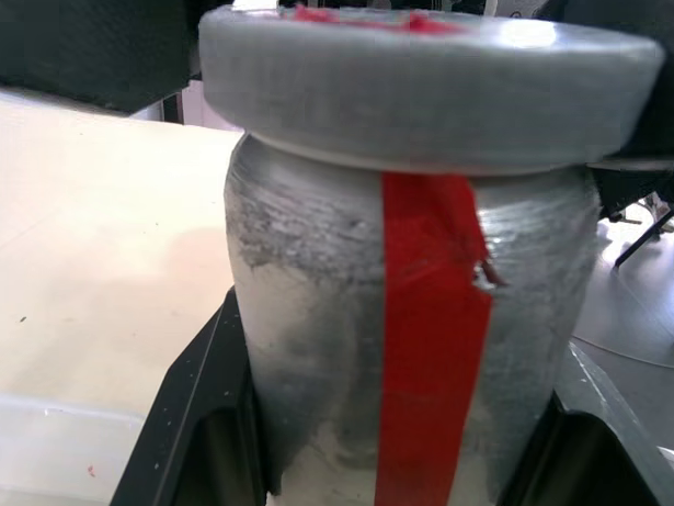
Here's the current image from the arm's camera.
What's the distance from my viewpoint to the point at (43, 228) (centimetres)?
That's 38.7 centimetres.
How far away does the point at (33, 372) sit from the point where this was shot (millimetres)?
Roughly 250 millimetres.
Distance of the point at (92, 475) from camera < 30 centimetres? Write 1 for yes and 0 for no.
1
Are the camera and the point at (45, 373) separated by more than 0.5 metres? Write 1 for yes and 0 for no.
0
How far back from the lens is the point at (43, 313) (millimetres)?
293 millimetres.
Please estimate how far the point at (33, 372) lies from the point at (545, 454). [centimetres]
Just about 28.2 centimetres.
